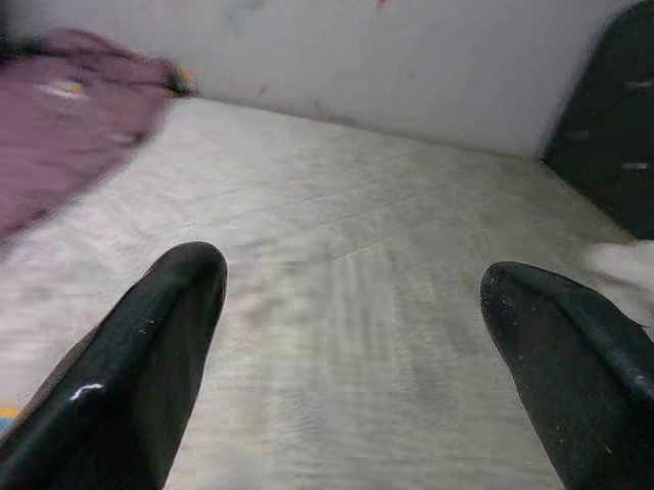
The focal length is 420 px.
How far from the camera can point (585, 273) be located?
0.873 meters

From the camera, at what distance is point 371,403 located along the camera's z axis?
49.8 centimetres

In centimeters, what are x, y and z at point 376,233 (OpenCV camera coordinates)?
(9.5, -2.1, 83.9)

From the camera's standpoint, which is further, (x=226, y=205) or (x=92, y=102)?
(x=92, y=102)

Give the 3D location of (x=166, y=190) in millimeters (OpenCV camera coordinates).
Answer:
(-327, -107, 830)

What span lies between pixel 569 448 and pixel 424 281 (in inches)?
26.73

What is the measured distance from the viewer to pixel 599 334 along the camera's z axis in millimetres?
64

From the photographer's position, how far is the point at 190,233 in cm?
72.1

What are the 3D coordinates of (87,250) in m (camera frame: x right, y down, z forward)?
(-0.372, 0.011, 0.634)

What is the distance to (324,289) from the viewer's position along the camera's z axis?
26.10 inches

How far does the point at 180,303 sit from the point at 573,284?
0.074 metres

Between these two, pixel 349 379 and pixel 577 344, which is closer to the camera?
pixel 577 344

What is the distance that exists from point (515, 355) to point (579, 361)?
0.022 m

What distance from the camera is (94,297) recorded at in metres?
0.557

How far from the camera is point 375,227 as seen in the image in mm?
858

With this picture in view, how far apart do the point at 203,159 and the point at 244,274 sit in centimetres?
43.2

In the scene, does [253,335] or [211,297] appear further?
[253,335]

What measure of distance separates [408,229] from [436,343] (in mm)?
326

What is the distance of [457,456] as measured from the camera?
0.462 metres

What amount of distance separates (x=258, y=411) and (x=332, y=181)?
0.648m

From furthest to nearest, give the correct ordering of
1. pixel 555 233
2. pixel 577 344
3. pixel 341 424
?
pixel 555 233, pixel 341 424, pixel 577 344

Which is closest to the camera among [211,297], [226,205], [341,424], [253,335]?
[211,297]

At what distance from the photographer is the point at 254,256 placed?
699 mm
